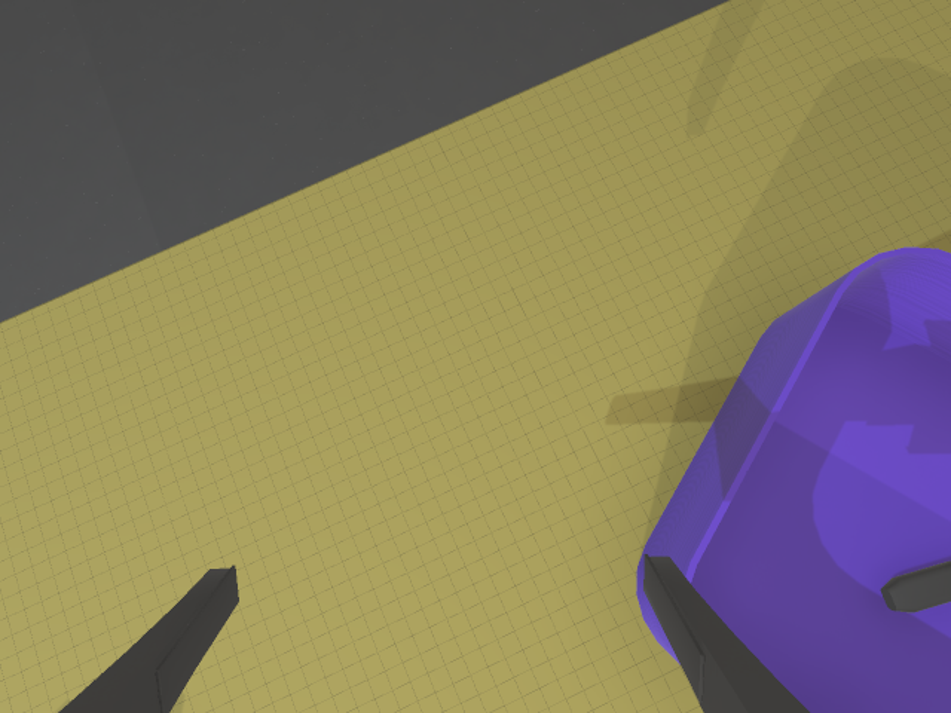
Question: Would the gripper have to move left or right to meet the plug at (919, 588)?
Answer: right

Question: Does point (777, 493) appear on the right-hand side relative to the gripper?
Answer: Yes

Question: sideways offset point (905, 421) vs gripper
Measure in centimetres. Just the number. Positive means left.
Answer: -19.6

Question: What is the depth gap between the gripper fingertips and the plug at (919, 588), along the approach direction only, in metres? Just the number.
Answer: 0.074

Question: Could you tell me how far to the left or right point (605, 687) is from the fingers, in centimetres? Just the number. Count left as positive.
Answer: -6.3

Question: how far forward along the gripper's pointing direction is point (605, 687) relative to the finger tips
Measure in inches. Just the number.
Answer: 3.0

